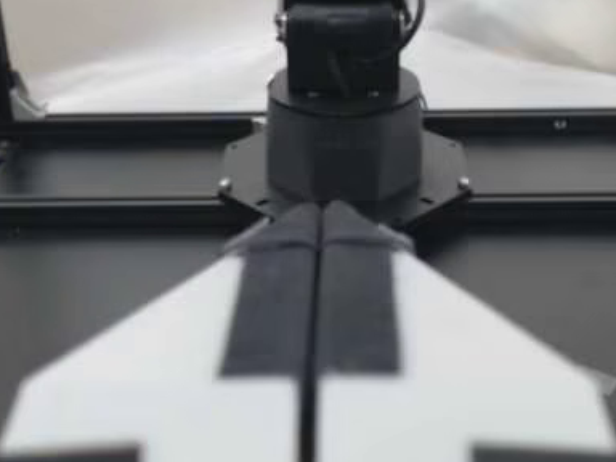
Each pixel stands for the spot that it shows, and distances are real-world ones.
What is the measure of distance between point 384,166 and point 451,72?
0.331m

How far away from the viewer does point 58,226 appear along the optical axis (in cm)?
83.1

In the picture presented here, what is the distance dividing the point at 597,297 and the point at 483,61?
1.469 ft

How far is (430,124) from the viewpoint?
993 mm

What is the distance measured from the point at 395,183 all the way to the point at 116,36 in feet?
1.239

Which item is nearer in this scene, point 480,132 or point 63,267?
point 63,267

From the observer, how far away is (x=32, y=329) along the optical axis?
27.40 inches

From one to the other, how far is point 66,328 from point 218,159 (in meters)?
0.297

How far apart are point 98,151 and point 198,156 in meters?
0.098

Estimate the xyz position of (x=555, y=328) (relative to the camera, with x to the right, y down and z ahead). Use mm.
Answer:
(166, 65, 684)

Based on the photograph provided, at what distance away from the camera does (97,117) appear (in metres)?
0.997

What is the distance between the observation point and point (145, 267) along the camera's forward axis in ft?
2.519

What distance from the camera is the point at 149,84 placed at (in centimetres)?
102.9

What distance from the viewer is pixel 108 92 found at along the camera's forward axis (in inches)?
40.67

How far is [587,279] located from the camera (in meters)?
0.740

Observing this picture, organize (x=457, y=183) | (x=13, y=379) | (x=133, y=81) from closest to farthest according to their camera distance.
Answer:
(x=13, y=379), (x=457, y=183), (x=133, y=81)

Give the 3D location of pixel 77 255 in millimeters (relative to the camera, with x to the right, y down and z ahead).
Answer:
(-177, 19, 788)

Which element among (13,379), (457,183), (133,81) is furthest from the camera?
(133,81)

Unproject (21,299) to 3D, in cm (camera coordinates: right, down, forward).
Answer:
(-20.5, 4.9, 73.1)

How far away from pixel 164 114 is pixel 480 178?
0.317m

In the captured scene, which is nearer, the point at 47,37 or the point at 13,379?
the point at 13,379

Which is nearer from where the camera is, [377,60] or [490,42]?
[377,60]

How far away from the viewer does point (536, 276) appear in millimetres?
743
